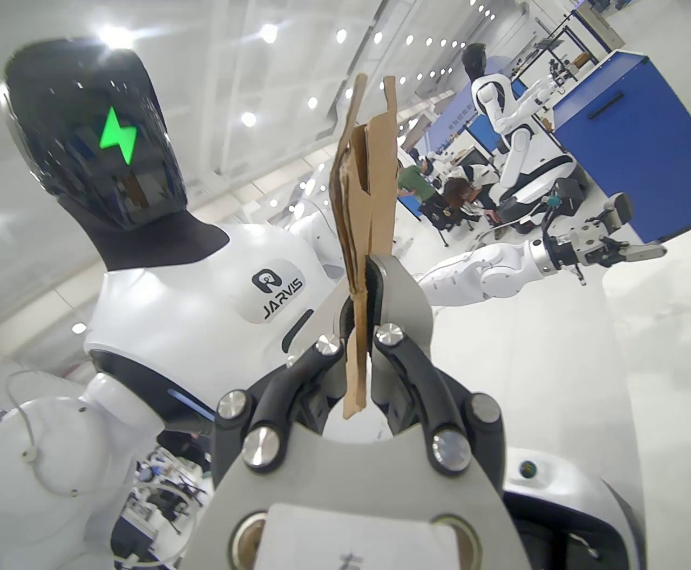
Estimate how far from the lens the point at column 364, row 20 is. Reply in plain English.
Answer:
Around 469 cm.
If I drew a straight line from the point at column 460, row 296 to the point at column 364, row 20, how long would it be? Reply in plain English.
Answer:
My estimate is 636 cm.
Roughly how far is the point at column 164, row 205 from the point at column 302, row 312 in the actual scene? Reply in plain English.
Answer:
It comes to 22 cm.
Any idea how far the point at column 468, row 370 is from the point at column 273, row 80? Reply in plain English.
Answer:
About 537 cm apart.
